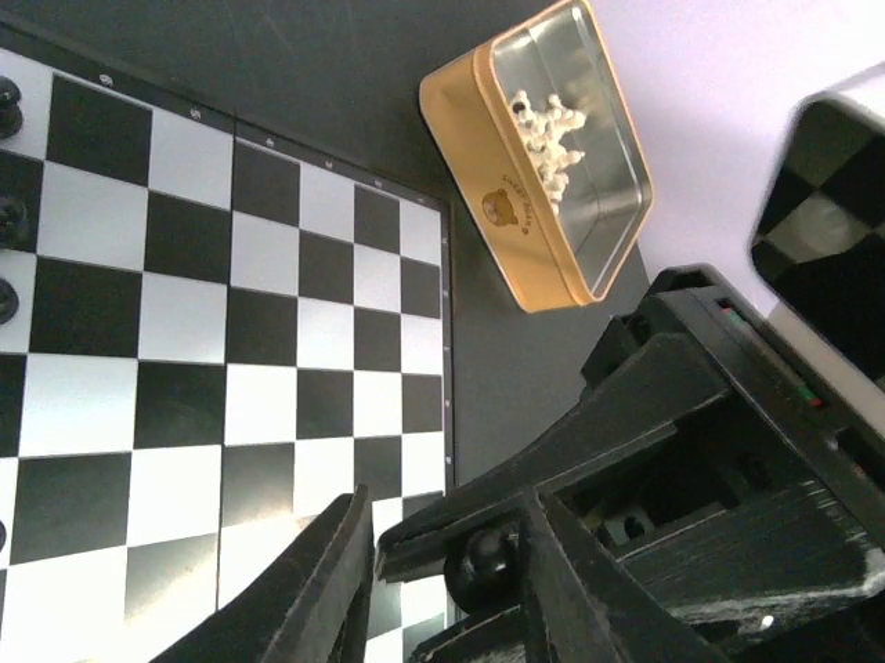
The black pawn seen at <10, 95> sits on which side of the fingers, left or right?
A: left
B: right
A: left

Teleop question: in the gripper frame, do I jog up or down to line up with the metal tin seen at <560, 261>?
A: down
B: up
A: down

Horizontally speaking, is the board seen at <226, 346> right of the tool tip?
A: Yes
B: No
B: No

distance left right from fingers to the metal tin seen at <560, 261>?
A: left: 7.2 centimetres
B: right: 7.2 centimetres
B: right: 7.2 centimetres

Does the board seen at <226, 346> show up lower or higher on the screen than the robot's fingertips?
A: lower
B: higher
B: higher

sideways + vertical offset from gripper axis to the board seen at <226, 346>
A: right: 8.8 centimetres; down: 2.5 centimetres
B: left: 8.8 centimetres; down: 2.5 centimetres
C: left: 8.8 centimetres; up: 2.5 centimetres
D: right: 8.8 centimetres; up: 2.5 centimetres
B: left: 8.8 centimetres; down: 2.5 centimetres

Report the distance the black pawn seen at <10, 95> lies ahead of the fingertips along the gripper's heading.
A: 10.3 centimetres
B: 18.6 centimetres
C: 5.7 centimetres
A: 10.3 centimetres

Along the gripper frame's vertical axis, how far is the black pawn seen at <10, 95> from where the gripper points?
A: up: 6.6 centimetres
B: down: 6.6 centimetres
A: up: 6.6 centimetres

